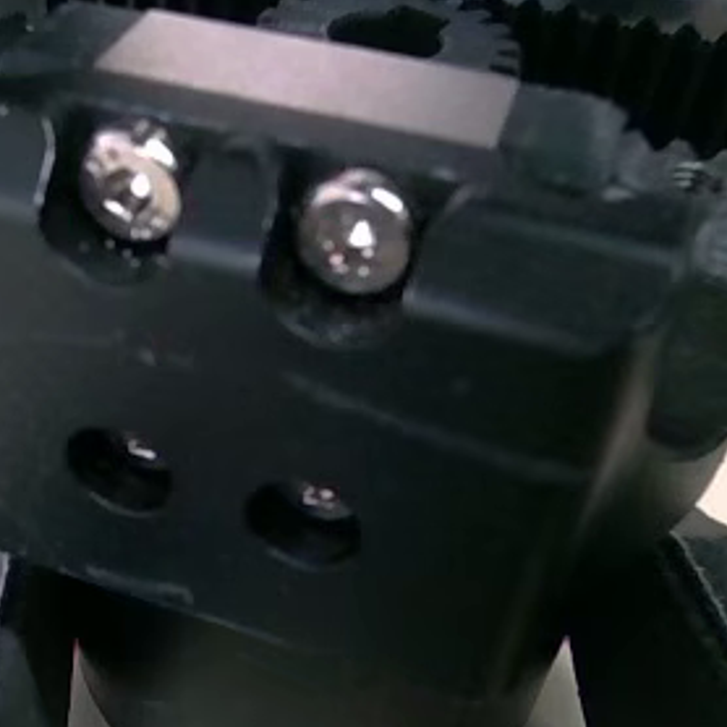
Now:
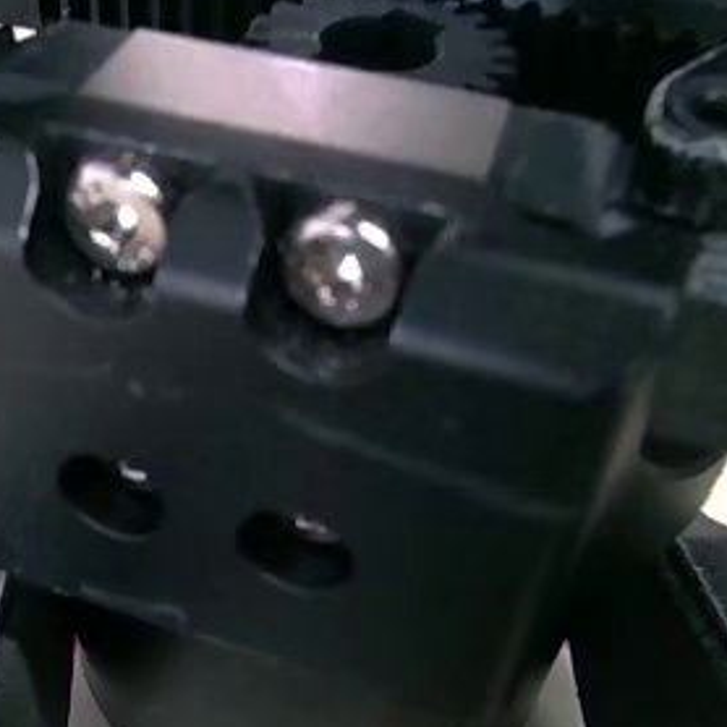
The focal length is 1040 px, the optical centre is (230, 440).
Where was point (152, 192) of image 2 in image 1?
[167, 159]
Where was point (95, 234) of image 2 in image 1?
[109, 203]
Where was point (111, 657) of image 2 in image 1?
on the gripper
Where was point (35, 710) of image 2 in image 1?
on the gripper
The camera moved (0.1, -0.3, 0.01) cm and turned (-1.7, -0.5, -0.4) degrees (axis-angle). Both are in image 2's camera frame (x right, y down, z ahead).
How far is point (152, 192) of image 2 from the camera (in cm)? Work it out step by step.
Match in image 1: (167, 159)
Lens distortion: small
Without the rotation = (167, 159) rotated by (1.7, 0.5, 0.4) degrees = (178, 125)
Disparity in y = 125 − 192 = -67 px
Pixels from centre = 125 − 440 = -315 px
Depth = (focal length × move down − pixels from centre × move ahead) ÷ disparity = (1040 × (-0.3) − (-315) × 0.01) ÷ (-67) = (-312 − (-3.15)) ÷ (-67) = -308.85 ÷ (-67) = 4.6 cm
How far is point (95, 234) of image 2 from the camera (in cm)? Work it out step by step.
Match in image 1: (109, 203)
Lens distortion: small
Without the rotation = (109, 203) rotated by (1.7, 0.5, 0.4) degrees = (119, 170)
Disparity in y = 170 − 234 = -64 px
Pixels from centre = 170 − 440 = -270 px
Depth = (focal length × move down − pixels from centre × move ahead) ÷ disparity = (1040 × (-0.3) − (-270) × 0.01) ÷ (-64) = (-312 − (-2.7)) ÷ (-64) = -309.3 ÷ (-64) = 4.8 cm
